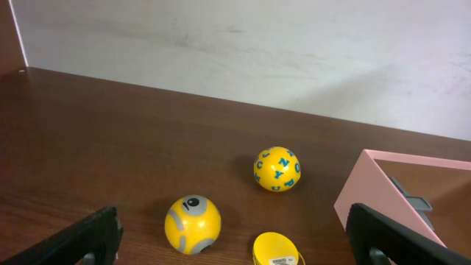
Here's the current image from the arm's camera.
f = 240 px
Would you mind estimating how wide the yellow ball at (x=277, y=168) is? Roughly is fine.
About 6 cm.
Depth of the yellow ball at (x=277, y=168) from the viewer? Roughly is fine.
About 32 cm.
